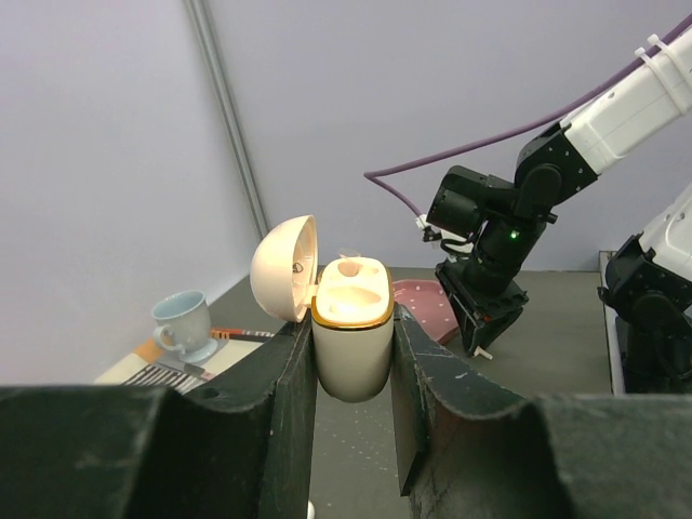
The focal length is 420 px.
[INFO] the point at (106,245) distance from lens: 70.4 cm
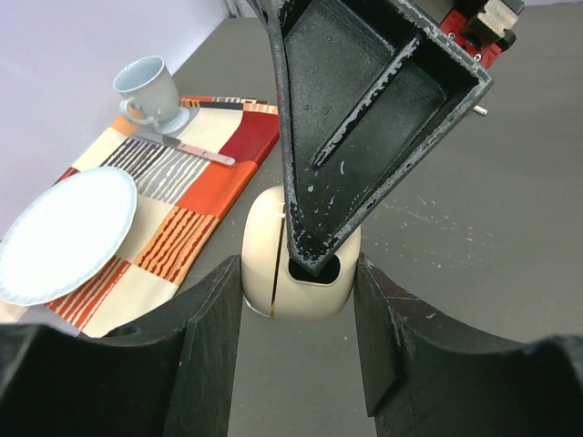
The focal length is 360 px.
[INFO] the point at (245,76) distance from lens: 62.4 cm
